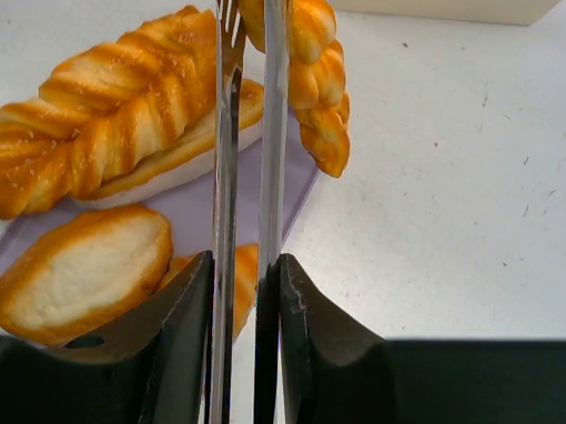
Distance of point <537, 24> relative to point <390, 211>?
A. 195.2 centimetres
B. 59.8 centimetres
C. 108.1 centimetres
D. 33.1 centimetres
D. 33.1 centimetres
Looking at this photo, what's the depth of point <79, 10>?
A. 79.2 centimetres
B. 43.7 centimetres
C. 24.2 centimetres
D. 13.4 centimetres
B. 43.7 centimetres
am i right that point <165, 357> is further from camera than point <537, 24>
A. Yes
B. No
B. No
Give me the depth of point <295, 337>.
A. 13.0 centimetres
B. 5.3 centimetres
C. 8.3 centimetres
C. 8.3 centimetres
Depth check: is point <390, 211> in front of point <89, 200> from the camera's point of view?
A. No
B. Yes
A. No
